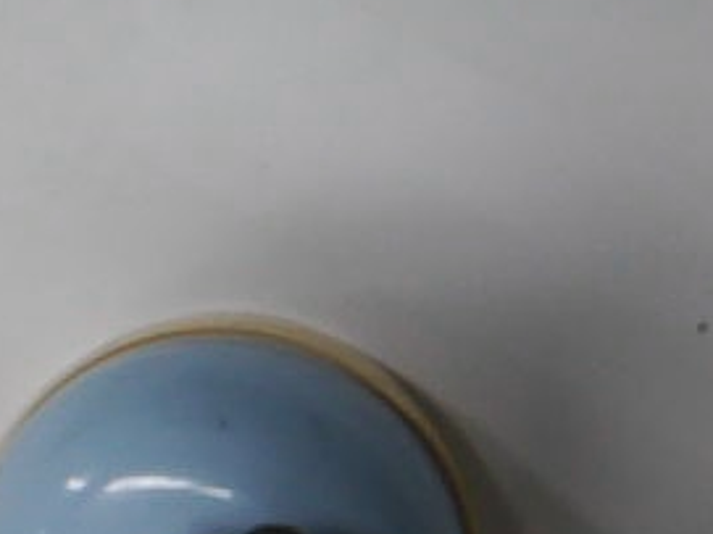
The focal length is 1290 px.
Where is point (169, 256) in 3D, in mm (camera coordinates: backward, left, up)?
(-164, 24, 1)

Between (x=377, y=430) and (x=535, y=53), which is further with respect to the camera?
(x=535, y=53)

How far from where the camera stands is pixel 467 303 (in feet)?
0.542

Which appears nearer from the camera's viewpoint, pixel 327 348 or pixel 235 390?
pixel 235 390

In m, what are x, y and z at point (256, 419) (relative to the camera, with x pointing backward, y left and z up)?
(-0.131, 0.010, -0.016)

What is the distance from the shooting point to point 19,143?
0.539 feet

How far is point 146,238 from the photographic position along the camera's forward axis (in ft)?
0.539

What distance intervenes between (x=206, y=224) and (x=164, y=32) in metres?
0.025

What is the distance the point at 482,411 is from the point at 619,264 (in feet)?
0.082

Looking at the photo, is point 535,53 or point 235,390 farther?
point 535,53

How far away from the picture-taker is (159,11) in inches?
6.48

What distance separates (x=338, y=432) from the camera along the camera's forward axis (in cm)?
13.3

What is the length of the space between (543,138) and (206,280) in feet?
0.150

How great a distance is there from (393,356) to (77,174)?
0.047m

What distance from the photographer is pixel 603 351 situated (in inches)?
6.52

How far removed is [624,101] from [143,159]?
2.39 inches

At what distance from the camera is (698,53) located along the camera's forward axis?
0.545 feet

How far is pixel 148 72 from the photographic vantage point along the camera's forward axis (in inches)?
6.47

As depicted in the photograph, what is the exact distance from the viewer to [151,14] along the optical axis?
0.540ft

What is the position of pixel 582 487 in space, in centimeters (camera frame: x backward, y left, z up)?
(-16.6, -2.8, -2.8)
